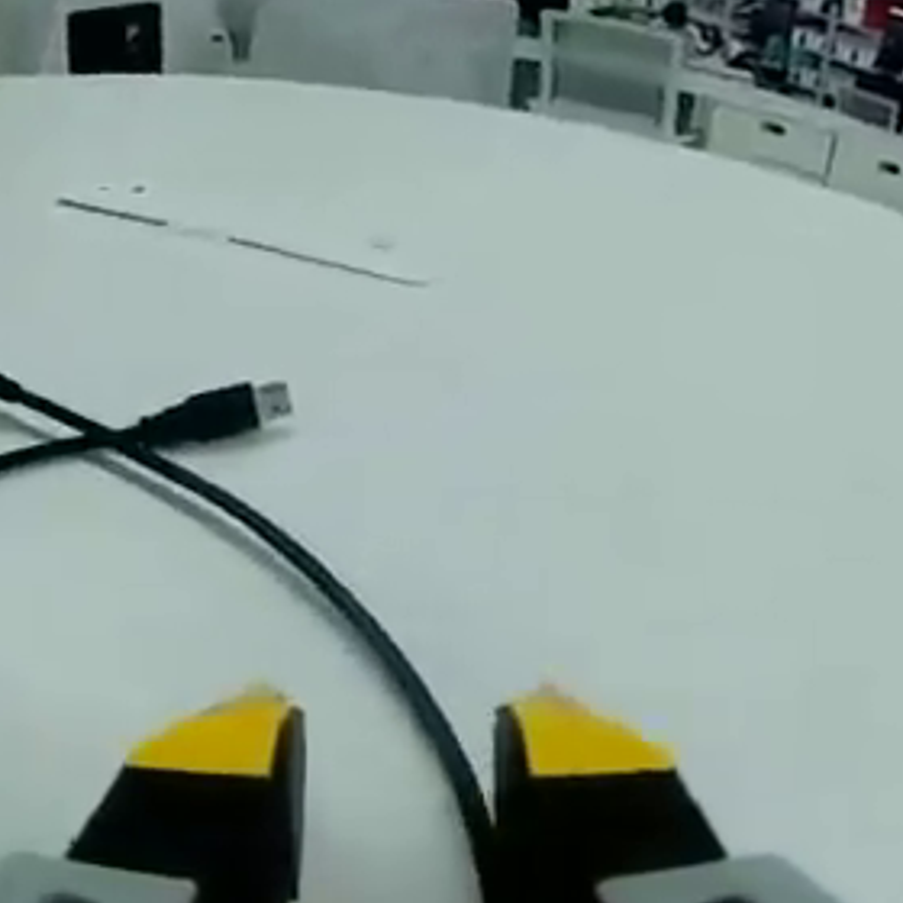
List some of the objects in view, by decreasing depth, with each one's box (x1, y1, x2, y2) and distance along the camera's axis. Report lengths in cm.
1. white office chair: [835, 87, 900, 132]; 334.0 cm
2. black monitor: [68, 3, 164, 74]; 236.1 cm
3. white office chair: [545, 13, 680, 139]; 189.3 cm

